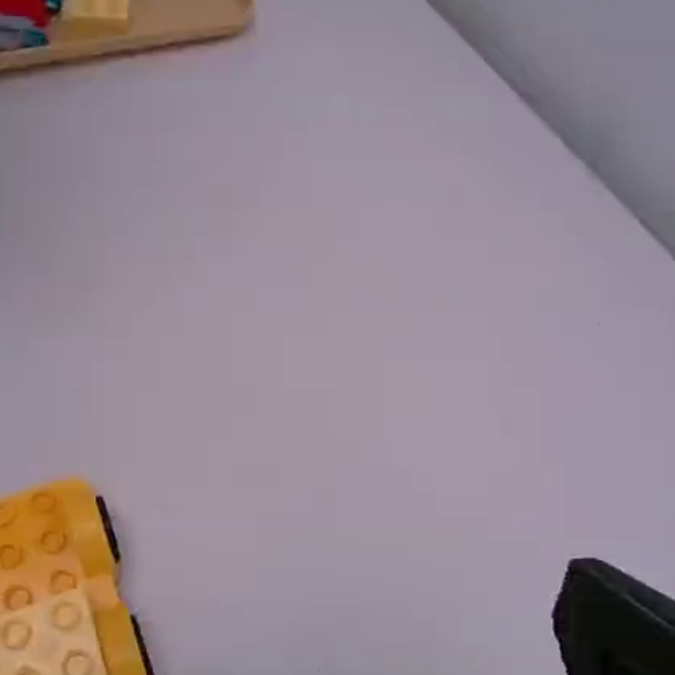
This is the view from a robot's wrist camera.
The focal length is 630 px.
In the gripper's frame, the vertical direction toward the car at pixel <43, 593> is down.
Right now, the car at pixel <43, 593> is 0.15 m from the gripper tips.
